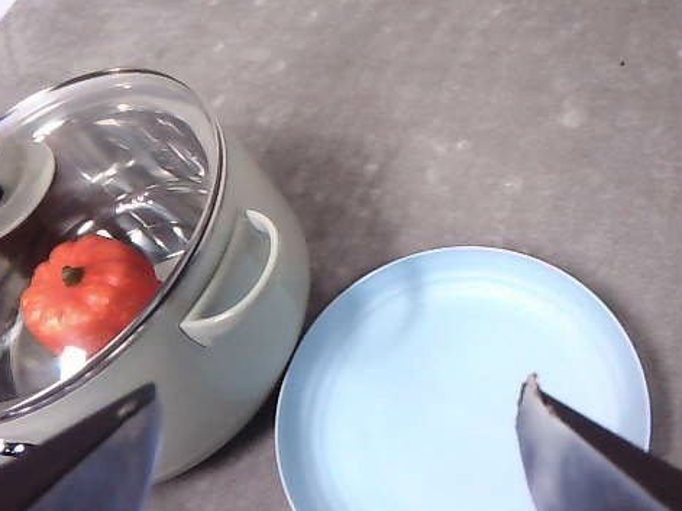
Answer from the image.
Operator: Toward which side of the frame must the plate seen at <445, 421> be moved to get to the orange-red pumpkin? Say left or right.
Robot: Left
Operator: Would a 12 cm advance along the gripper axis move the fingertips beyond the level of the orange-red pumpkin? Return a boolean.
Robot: False
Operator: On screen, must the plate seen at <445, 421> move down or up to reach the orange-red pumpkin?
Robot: Up
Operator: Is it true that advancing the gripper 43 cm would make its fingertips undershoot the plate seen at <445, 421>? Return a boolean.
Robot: False
